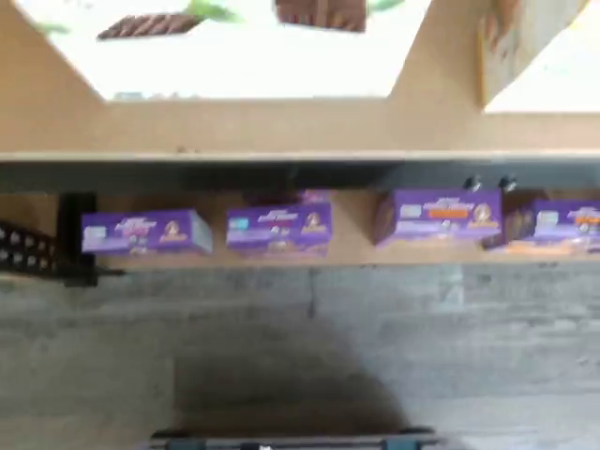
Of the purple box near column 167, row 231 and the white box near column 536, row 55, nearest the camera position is the white box.
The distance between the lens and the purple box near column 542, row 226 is 73.7cm.
